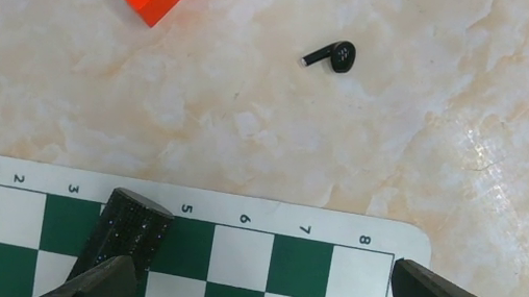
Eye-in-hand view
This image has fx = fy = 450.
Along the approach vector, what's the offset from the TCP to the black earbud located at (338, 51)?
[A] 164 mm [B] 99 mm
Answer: A
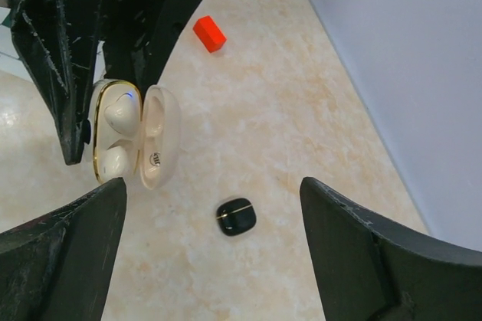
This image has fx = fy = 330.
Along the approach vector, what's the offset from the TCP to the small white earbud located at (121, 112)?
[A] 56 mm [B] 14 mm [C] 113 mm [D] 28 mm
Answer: D
